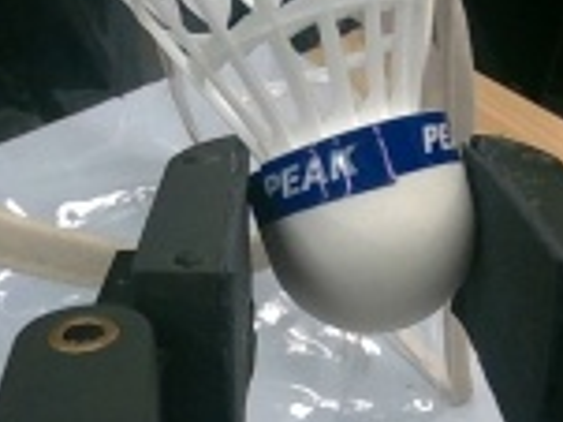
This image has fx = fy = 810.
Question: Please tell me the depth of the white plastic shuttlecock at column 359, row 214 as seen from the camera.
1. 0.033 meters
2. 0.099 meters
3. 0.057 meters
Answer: 2

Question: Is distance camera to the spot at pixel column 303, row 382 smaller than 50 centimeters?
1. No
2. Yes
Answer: 2

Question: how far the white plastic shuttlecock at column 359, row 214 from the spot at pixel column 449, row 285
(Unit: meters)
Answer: 0.016 meters

